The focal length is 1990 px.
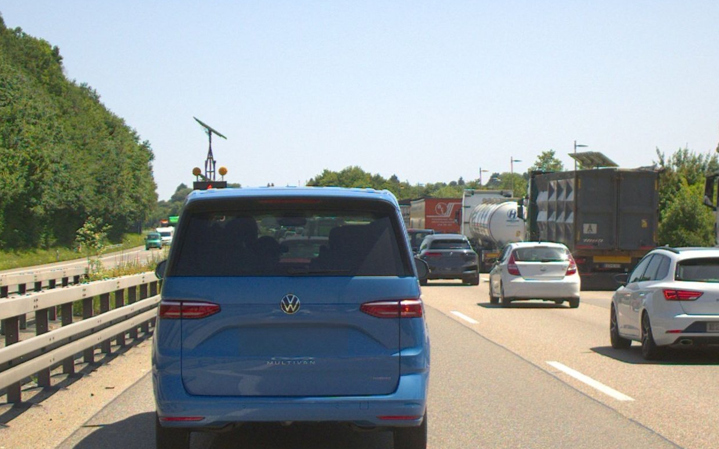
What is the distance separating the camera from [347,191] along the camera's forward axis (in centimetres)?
1312

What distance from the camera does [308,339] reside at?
42.0ft

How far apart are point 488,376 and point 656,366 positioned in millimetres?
2879

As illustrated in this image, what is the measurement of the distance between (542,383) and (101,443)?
7078mm

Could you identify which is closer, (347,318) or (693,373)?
(347,318)

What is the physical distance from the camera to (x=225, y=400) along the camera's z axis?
1276 centimetres

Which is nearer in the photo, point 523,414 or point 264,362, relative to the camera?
point 264,362

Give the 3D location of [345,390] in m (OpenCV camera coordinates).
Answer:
(-0.09, 1.06, 12.79)

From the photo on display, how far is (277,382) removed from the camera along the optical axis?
12.8 m

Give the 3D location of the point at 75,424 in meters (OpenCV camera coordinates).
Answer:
(-2.34, 1.63, 16.34)

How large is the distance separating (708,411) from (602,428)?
82.7 inches

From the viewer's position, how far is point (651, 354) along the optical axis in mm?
26062

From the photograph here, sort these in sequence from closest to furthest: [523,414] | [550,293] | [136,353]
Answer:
[523,414]
[136,353]
[550,293]

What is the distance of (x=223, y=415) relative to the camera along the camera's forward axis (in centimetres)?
1272

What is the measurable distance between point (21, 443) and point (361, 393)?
11.0 feet

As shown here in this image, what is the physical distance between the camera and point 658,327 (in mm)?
25412

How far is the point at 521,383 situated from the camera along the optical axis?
20.9 metres

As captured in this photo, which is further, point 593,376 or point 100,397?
point 593,376

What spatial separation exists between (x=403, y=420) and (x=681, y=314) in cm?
1195

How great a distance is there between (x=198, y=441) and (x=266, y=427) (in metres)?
0.79

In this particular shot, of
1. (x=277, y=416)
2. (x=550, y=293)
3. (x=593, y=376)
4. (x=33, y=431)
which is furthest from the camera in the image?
(x=550, y=293)

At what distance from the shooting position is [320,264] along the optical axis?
1288 cm

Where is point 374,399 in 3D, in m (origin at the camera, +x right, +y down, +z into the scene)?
(0.10, 1.12, 12.79)
